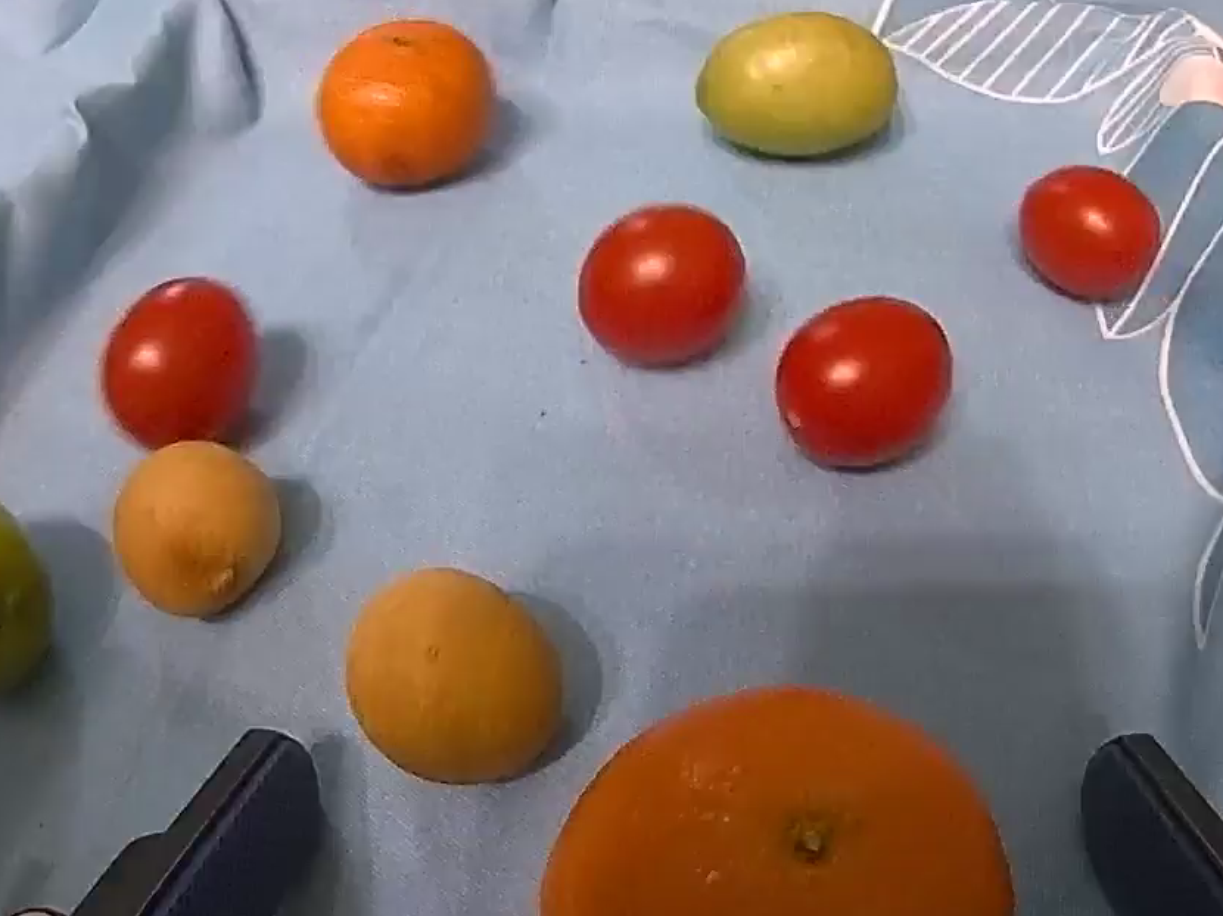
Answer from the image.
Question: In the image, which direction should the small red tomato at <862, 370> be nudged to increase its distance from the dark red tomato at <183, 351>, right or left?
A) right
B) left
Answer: A)

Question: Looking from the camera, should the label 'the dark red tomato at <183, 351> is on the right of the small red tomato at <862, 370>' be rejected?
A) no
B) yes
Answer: B)

